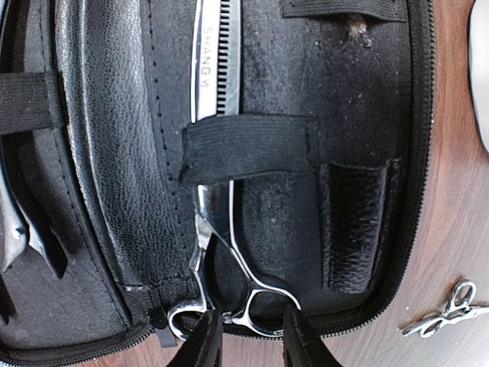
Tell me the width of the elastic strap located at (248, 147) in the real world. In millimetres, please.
approximately 19 millimetres
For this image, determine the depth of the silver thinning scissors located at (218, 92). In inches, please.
approximately 2.9 inches
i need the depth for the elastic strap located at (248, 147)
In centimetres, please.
approximately 7.7 centimetres
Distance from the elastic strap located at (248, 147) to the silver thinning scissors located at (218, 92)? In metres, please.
approximately 0.019 metres
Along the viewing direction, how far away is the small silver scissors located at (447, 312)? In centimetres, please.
approximately 13.9 centimetres
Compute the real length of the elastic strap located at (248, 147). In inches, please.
approximately 1.7 inches
